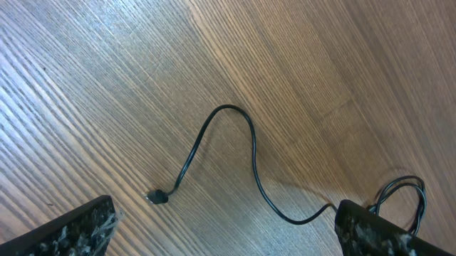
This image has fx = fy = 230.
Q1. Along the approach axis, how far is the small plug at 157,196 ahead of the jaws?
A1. 10.1 centimetres

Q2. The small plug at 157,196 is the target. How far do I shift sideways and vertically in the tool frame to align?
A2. left by 6.8 centimetres, down by 8.6 centimetres

